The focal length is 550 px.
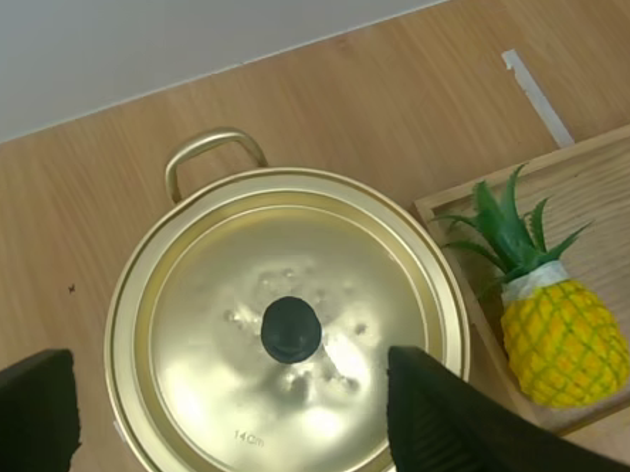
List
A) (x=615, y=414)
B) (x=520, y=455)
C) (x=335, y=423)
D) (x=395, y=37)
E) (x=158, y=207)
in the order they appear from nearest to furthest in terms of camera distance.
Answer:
(x=520, y=455) → (x=335, y=423) → (x=615, y=414) → (x=158, y=207) → (x=395, y=37)

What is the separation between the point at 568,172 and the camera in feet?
1.220

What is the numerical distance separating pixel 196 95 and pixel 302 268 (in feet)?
0.588

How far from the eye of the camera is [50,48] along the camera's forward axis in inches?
11.95

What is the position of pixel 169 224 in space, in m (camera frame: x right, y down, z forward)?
(-0.073, -0.006, 0.274)

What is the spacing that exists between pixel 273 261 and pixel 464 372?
0.104 m

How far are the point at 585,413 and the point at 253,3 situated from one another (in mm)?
313

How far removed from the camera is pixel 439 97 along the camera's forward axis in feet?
1.301

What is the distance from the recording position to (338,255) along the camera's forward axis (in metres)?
0.276

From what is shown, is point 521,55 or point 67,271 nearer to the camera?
point 67,271

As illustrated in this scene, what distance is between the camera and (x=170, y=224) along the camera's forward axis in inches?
10.78

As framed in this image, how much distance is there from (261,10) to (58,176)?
171 mm

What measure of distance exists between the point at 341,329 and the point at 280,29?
0.221m

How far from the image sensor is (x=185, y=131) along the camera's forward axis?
374 millimetres

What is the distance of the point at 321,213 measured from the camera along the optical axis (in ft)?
0.937

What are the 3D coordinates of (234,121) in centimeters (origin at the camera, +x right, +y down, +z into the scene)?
(-5.6, -8.0, 38.0)

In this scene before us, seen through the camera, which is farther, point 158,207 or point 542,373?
point 158,207

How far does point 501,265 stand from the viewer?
0.316 metres

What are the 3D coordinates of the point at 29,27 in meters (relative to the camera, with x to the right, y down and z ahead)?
(-0.152, -0.111, 0.283)

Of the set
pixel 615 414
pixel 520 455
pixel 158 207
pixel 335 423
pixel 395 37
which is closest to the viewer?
pixel 520 455

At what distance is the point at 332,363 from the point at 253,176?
4.02 inches

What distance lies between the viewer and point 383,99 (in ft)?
1.289
